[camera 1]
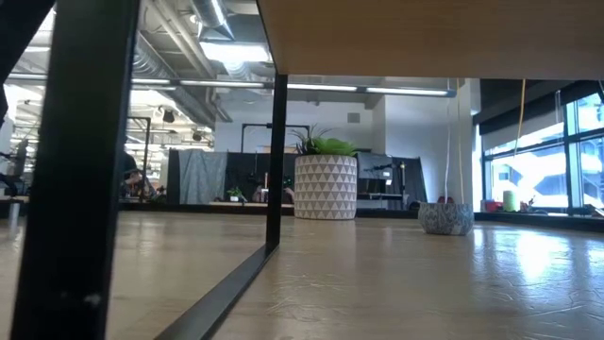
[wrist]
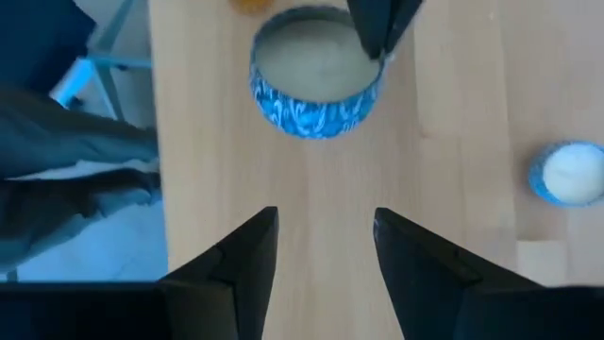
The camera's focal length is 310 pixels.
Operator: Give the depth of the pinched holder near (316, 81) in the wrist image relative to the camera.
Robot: 0.139 m.
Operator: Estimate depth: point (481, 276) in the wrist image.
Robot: 0.061 m.
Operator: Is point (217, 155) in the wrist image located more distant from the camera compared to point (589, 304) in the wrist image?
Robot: Yes.
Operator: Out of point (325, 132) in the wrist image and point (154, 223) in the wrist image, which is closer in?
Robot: Point (325, 132) in the wrist image.
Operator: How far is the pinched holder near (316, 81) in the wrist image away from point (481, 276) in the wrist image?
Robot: 0.104 m.
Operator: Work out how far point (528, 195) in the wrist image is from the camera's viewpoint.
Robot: 0.315 m.
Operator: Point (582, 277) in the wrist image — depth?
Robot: 0.308 m.
